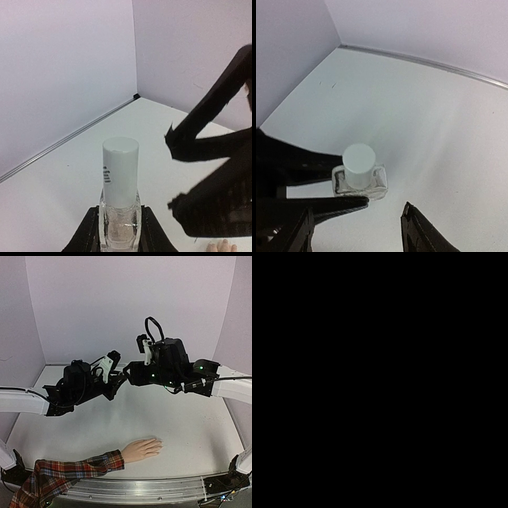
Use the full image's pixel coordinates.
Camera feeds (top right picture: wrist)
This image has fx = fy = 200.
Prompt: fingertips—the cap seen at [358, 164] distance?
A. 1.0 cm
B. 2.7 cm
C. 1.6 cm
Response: B

